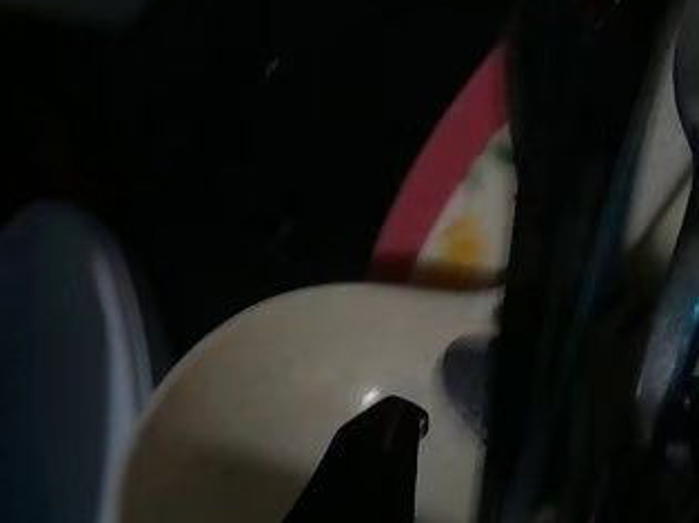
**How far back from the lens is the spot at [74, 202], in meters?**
Approximately 0.359 m.

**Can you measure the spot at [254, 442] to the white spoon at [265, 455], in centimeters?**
Approximately 0.4 cm.

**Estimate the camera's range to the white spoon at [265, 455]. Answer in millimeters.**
Approximately 194 mm.

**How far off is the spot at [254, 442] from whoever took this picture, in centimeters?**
Approximately 19.3 cm.

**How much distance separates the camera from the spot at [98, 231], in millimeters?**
Approximately 333 mm.

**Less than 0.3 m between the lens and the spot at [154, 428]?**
Yep.

